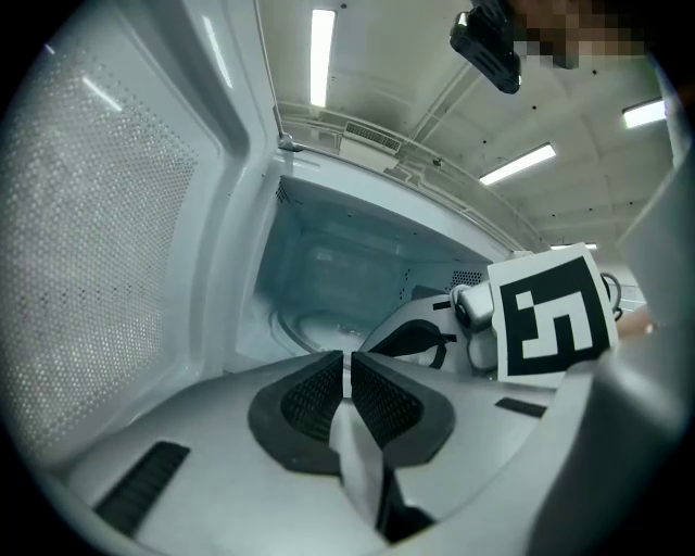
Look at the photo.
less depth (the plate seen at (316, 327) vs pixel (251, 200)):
Pixel (251, 200).
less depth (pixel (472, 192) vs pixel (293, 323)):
Pixel (293, 323).
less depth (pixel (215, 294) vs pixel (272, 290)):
Pixel (215, 294).
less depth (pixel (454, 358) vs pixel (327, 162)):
Pixel (454, 358).
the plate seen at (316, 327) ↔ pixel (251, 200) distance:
217 mm.
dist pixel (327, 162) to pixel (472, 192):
4046 mm.
